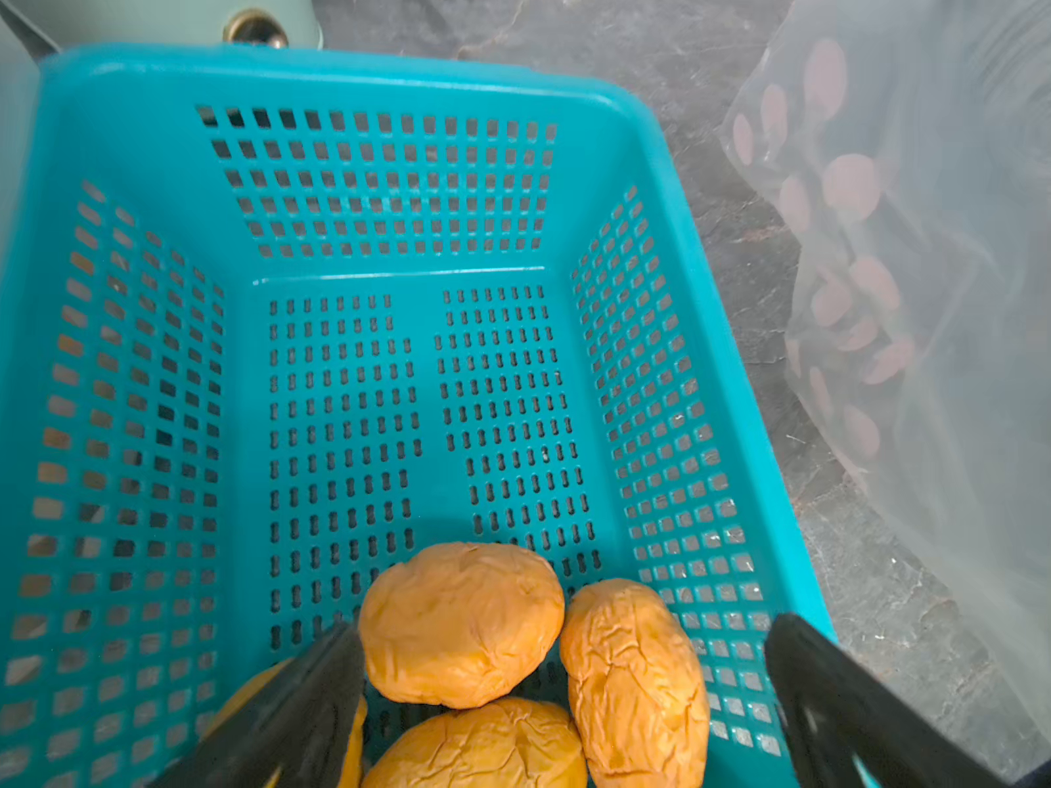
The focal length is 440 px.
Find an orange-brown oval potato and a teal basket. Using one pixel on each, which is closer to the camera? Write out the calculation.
Orange-brown oval potato: pixel (500, 745), depth ≈ 17.2 cm
Teal basket: pixel (360, 332), depth ≈ 26.6 cm
Comparison: 17.2 < 26.6
Answer: orange-brown oval potato
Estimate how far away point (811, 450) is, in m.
0.318
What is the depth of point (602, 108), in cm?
23.0
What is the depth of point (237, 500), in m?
0.220
